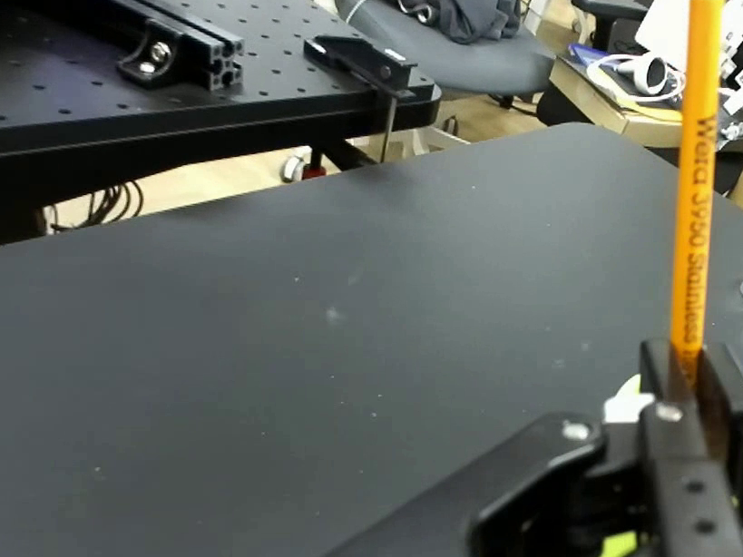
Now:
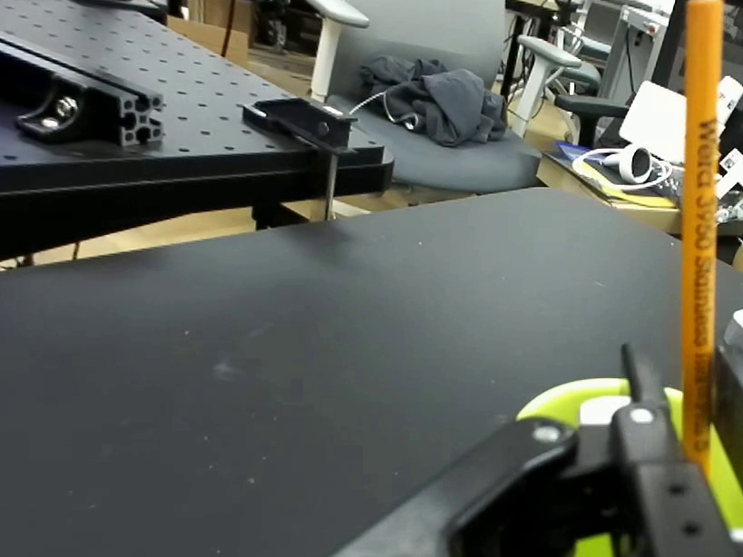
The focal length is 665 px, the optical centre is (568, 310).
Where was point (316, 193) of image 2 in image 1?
[374, 130]
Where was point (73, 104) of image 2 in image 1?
[166, 50]
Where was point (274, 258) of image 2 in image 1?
[352, 201]
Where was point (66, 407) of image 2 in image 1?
[222, 347]
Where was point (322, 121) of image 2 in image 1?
[385, 64]
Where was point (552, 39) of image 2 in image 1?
out of view
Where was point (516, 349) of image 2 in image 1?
[565, 297]
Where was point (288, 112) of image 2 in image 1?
[350, 50]
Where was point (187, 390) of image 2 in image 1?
[309, 333]
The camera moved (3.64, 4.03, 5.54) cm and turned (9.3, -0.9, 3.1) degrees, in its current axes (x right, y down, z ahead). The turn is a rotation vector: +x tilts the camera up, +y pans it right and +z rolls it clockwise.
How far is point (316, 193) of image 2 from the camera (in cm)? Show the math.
Match in image 1: (374, 130)
Lens distortion: small
Without the rotation = (374, 130) rotated by (-9.3, 0.9, -3.1) degrees = (384, 252)
Parallax in x = 384 - 316 = 68 px
Pixels from centre = 384 - 568 = -184 px
Depth = (focal length * move right - pixels from centre * move ahead) / parallax = (665 * 3.64 - (-184) * 5.54) / 68 = (2420.6 - (-1019.36)) / 68 = 3439.96 / 68 = 50.6 cm
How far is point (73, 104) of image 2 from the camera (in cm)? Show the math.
Match in image 1: (166, 50)
Lens distortion: small
Without the rotation = (166, 50) rotated by (-9.3, 0.9, -3.1) degrees = (188, 190)
Parallax in x = 188 - 73 = 115 px
Pixels from centre = 188 - 568 = -380 px
Depth = (focal length * move right - pixels from centre * move ahead) / parallax = (665 * 3.64 - (-380) * 5.54) / 115 = (2420.6 - (-2105.2)) / 115 = 4525.8 / 115 = 39.4 cm
